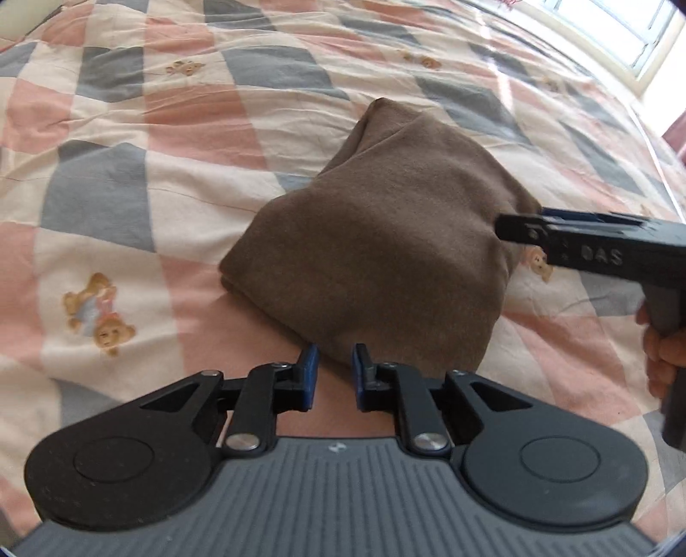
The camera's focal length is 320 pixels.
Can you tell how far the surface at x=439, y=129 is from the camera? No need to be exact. 256 millimetres.
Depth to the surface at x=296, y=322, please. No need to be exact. 185 millimetres.
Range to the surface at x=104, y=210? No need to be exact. 218 millimetres.
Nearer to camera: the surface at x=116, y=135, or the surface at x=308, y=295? The surface at x=308, y=295.
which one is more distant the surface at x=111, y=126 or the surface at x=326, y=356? The surface at x=111, y=126.
